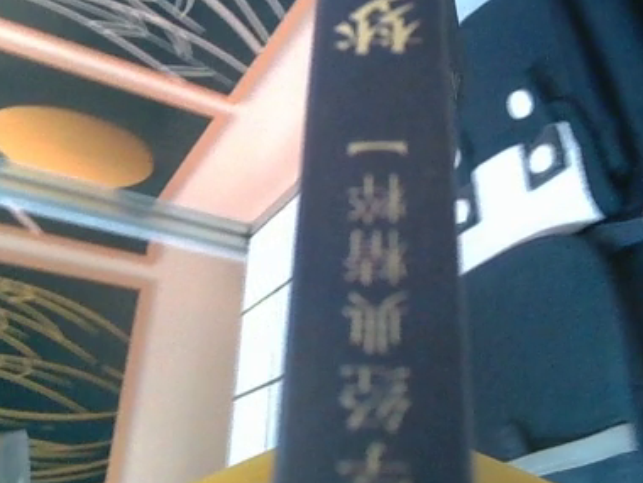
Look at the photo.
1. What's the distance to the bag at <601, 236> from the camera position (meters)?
0.279 m, roughly.
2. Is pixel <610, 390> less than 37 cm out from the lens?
yes
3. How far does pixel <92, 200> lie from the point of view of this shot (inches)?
Its depth is about 32.7 in.
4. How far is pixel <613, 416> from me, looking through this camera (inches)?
The depth is 9.7 in.
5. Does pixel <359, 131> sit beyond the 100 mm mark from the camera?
no
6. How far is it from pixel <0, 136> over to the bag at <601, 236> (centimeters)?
Approximately 66.3 cm.
